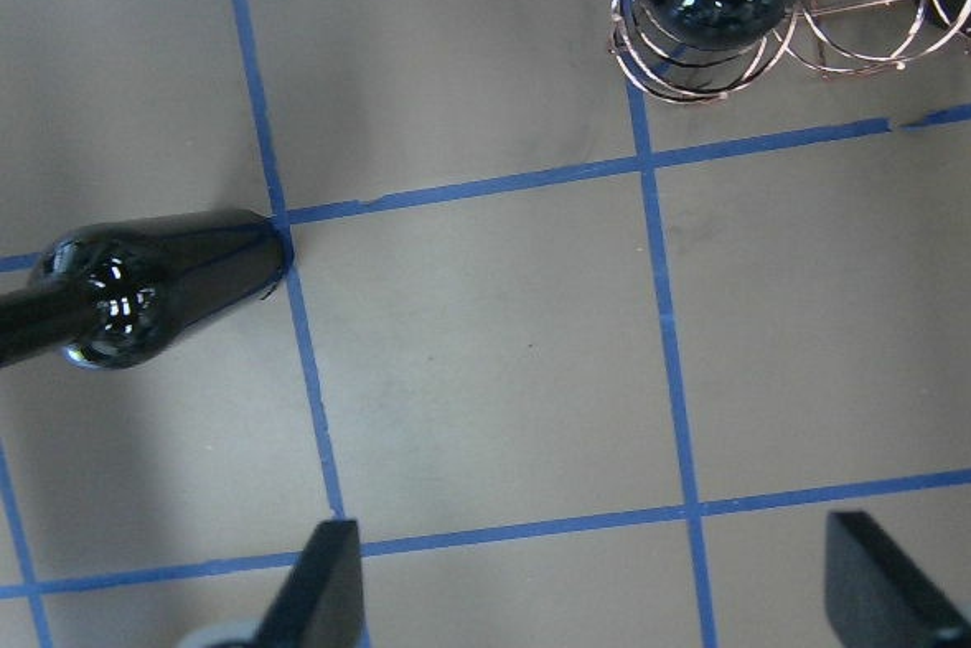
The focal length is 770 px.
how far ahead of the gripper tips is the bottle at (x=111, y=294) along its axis 18.9 cm more.
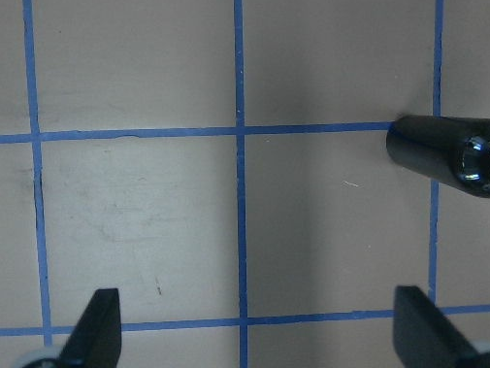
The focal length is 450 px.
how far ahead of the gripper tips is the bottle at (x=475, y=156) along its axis 23.4 cm more.
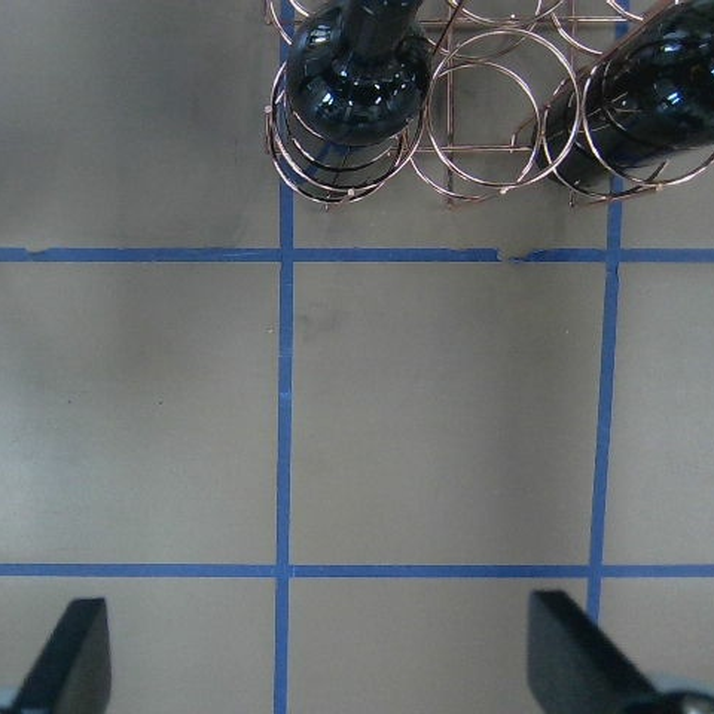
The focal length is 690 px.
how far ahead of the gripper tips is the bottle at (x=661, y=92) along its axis 19.6 cm more.
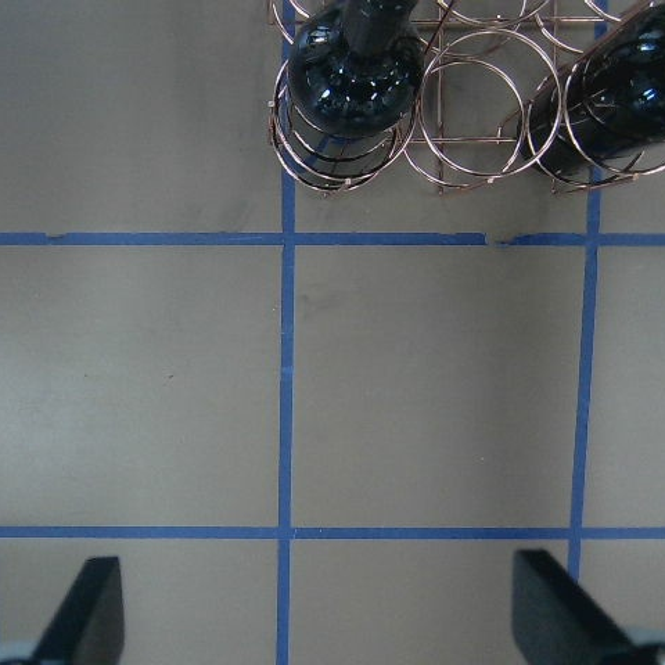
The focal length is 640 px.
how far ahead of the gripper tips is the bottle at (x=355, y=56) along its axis 16.7 cm more.
